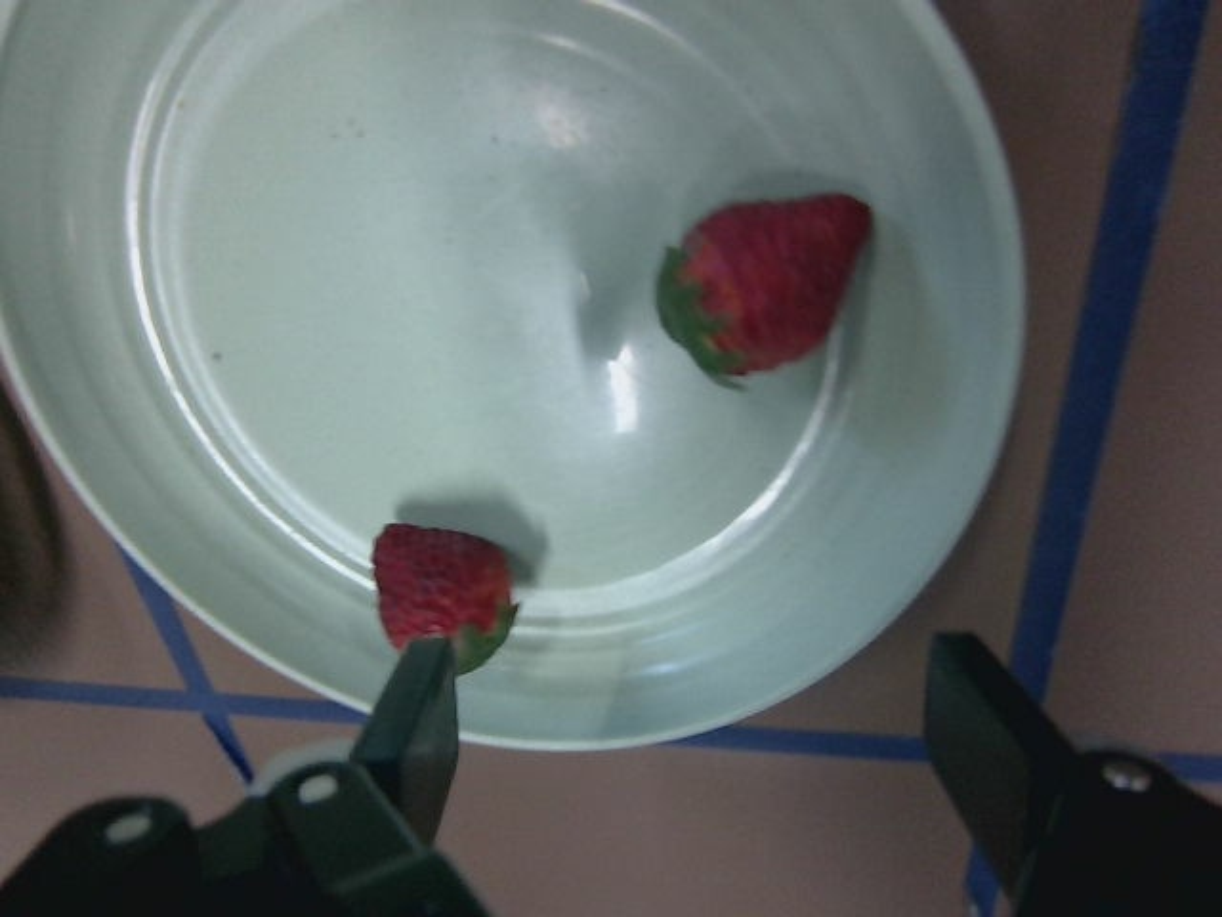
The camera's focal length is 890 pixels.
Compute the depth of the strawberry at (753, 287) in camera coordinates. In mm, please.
156 millimetres

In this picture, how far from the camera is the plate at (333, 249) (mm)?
178 millimetres

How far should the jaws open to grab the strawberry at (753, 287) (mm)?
35 millimetres

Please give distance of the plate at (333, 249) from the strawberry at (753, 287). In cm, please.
8.4 centimetres

